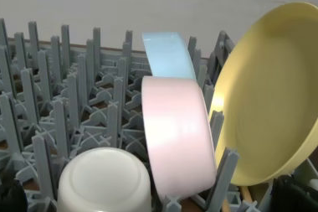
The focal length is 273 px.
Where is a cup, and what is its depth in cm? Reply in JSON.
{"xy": [104, 195], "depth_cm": 16.0}
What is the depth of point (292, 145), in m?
0.216
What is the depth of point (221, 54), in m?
0.449
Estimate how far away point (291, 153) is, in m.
0.210
